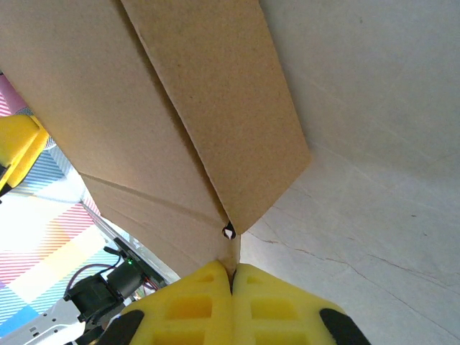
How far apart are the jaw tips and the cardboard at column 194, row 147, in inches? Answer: 1.9
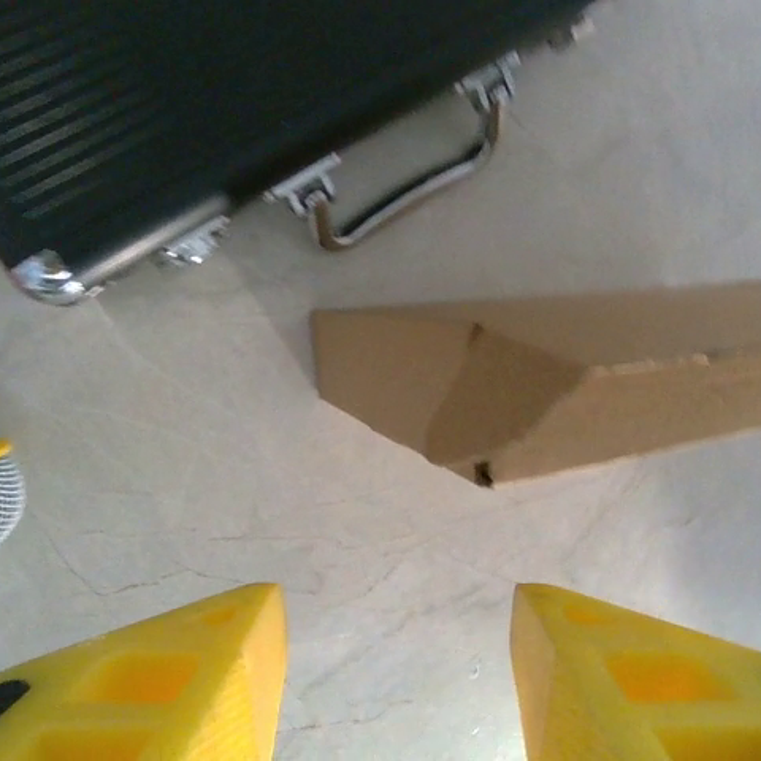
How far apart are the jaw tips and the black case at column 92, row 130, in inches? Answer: 6.4
